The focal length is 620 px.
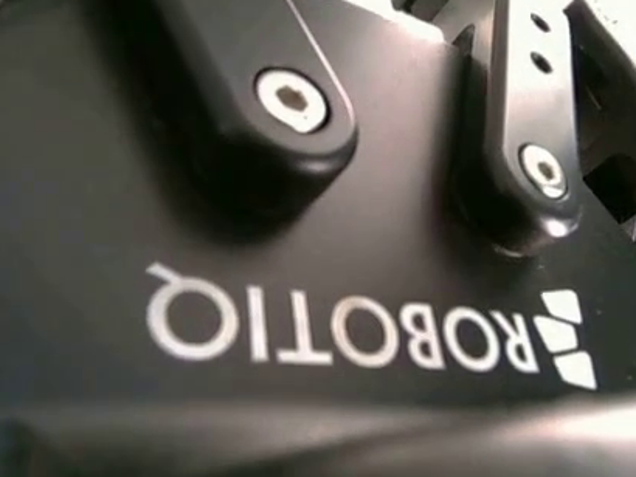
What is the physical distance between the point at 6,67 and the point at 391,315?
4.5cm

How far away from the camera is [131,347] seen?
0.176 ft

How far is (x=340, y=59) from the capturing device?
7.9cm

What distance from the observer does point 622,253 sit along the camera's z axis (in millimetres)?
87

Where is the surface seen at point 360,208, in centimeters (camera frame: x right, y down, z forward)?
(0.5, -0.3, 6.9)

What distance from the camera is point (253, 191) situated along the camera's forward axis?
61 mm

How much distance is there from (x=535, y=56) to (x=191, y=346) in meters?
0.068

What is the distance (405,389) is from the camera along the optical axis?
6.2 centimetres

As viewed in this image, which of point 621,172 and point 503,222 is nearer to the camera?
point 503,222

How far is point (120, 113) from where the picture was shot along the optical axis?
0.063 m

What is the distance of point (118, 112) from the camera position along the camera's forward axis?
6.3 centimetres

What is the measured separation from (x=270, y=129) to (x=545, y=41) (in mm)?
58

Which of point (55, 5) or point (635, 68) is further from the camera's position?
point (635, 68)

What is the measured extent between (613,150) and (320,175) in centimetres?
7.7

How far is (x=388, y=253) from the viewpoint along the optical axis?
2.70 inches

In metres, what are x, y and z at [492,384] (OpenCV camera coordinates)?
(0.019, 0.016, 0.066)

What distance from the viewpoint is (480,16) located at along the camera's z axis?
100mm

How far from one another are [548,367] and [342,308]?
27 millimetres

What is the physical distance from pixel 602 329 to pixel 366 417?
0.038 m

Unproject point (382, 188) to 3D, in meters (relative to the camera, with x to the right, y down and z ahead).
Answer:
(0.008, -0.006, 0.072)

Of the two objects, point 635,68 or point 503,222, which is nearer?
point 503,222
